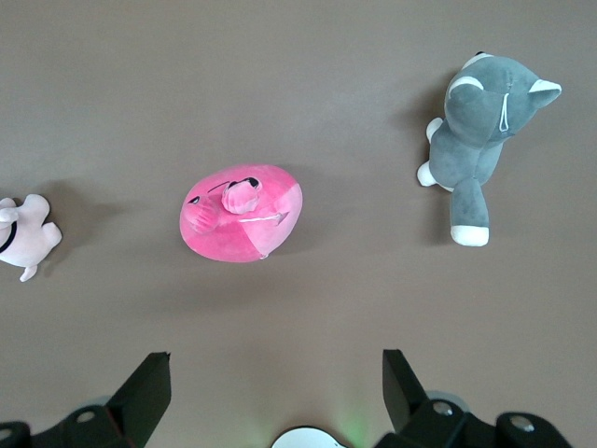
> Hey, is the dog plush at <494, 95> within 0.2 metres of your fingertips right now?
no
